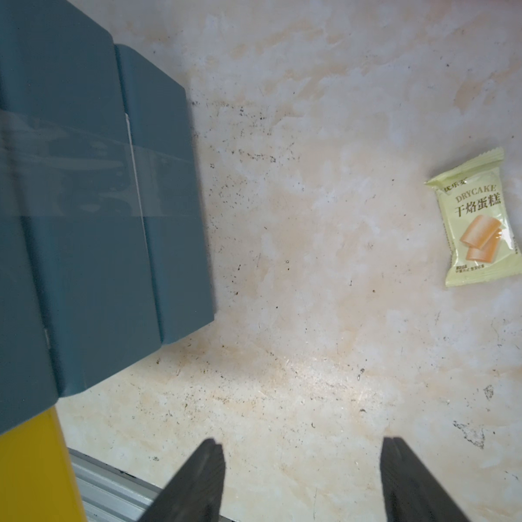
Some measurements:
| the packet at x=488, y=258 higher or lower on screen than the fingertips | higher |
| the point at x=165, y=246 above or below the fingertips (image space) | above |
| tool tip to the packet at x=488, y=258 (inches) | 7.3 |
